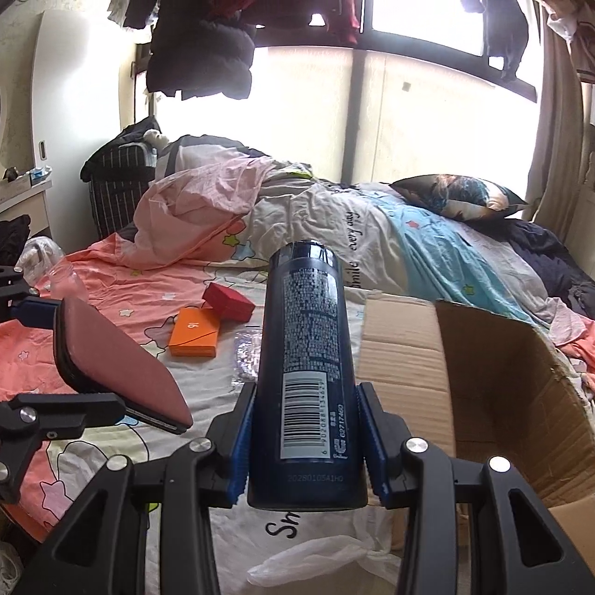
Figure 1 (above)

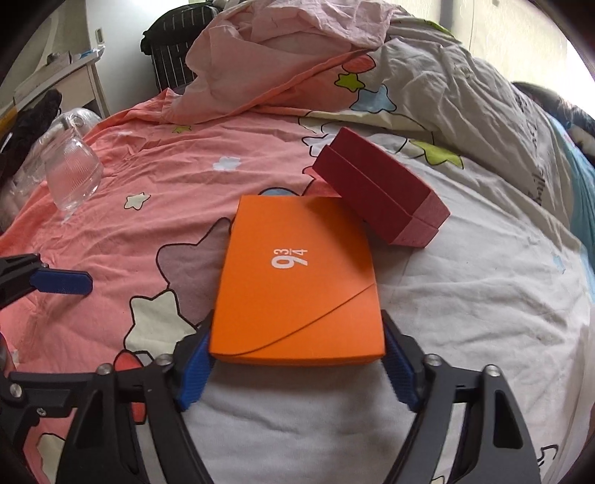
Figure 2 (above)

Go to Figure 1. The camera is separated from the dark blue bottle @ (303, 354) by 10.7 cm.
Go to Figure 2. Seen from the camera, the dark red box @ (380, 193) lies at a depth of 10.4 cm.
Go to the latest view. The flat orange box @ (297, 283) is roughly 7.6 cm across.
